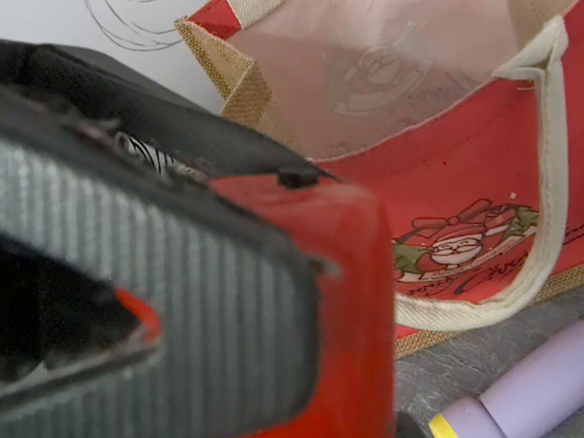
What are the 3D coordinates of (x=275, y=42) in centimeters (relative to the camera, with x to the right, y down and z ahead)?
(-1.5, -13.4, 42.0)

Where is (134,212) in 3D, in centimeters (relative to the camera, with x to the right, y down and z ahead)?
(-1.6, -0.1, 5.3)

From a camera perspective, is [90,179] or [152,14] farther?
[152,14]

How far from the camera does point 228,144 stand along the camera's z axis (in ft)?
0.335

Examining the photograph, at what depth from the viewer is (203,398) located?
0.057 meters

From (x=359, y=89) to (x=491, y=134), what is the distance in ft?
0.771

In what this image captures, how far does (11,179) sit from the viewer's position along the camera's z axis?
0.170 feet

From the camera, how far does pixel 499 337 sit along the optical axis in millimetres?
414

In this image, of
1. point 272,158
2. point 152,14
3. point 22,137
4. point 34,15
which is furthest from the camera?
point 152,14

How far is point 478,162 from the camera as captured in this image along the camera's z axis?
10.71 inches

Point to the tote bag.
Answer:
(472, 90)

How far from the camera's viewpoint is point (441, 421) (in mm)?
362

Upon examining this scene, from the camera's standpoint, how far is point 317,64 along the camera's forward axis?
1.483 feet

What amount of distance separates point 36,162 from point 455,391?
40.0 cm

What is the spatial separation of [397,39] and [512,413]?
272 millimetres

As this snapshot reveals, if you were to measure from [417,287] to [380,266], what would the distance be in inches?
13.10

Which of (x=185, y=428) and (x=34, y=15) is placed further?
(x=34, y=15)

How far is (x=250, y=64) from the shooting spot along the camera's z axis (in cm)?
32.7
